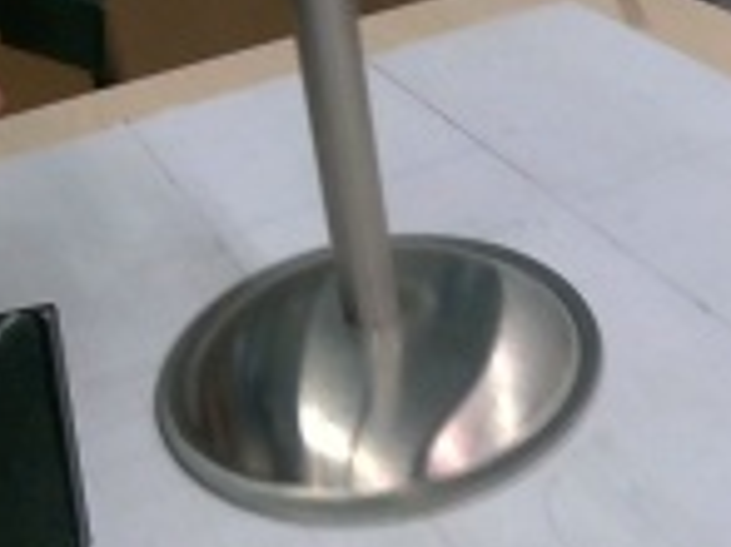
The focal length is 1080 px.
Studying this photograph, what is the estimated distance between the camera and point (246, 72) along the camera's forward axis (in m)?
0.639

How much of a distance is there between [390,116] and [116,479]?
0.250 metres

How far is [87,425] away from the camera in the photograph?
360 millimetres

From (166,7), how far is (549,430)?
1605 millimetres

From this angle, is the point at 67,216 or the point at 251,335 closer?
the point at 251,335

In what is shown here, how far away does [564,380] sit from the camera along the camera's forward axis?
336 millimetres

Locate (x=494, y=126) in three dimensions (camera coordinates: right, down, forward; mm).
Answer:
(61, -68, 503)

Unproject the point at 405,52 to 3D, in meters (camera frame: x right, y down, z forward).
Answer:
(0.023, -0.119, 0.589)

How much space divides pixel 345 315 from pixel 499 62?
25.3 cm

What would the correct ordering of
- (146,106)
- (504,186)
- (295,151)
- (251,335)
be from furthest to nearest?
(146,106) > (295,151) > (504,186) > (251,335)

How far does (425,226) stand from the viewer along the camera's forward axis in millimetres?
435

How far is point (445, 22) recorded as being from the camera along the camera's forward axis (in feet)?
2.164

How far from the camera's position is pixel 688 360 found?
342 millimetres

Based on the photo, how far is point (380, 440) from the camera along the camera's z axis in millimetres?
323

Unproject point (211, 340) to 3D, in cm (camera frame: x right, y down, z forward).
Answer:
(-5.1, 2.3, 37.5)

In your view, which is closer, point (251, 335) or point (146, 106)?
point (251, 335)

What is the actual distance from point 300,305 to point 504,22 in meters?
0.292

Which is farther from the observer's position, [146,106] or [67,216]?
[146,106]

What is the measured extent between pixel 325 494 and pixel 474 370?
65mm

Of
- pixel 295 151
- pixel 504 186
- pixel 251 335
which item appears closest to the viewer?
pixel 251 335

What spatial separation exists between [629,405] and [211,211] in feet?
0.699

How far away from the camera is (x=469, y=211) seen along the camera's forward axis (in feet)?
1.443

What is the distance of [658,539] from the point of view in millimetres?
283
